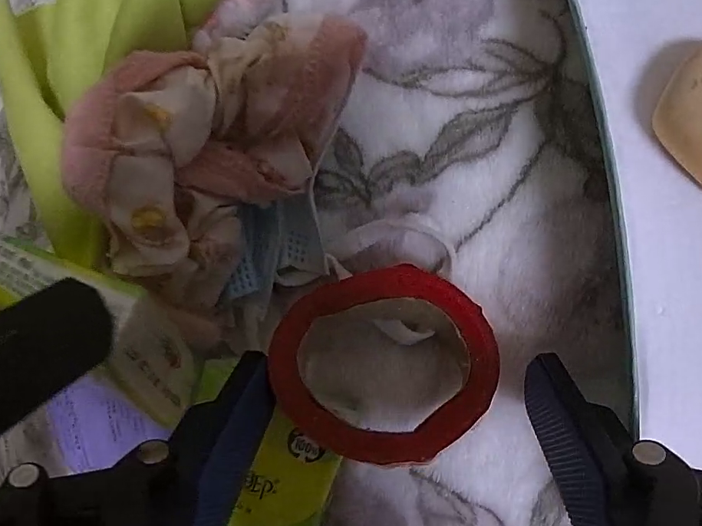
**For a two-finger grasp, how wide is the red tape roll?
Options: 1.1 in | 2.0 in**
2.0 in

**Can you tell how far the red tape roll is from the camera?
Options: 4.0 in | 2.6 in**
4.0 in

